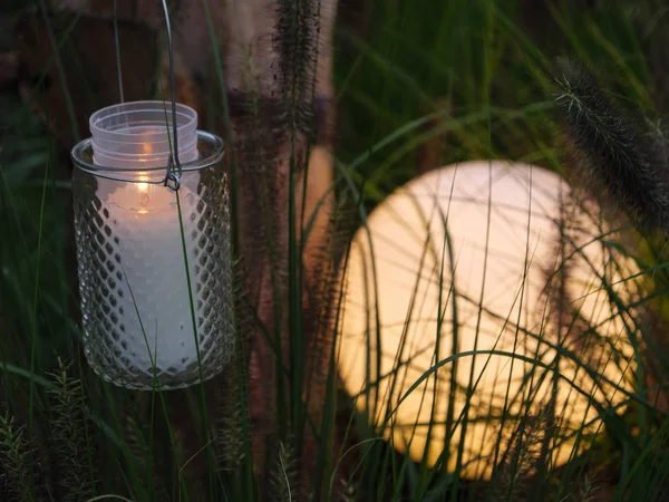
[request] Along the viewing direction, how far away is the hanging glass jar lantern at (x=149, y=247) (cm)? Answer in JSON.
[reply] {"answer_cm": 72.0}
[request] I'm wondering whether the white candle wax at (x=151, y=273) is less wide than 10 centimetres. Answer in JSON.
[reply] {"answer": true}
[request] Longest side of the white candle wax at (x=151, y=273) — how long (cm)? Answer in JSON.
[reply] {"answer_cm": 11.2}
[request] Which is of larger size, the jar rim at (x=186, y=166) or the hanging glass jar lantern at (x=149, y=247)? Answer in JSON.
[reply] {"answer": "hanging glass jar lantern"}
[request] Depth to the jar rim at (x=186, y=166), please. [cm] Answer in JSON.
[reply] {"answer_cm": 71.6}
[request] With the gripper opened to 4 centimetres, will the hanging glass jar lantern at (x=149, y=247) fit between the fingers? Answer in JSON.
[reply] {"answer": false}
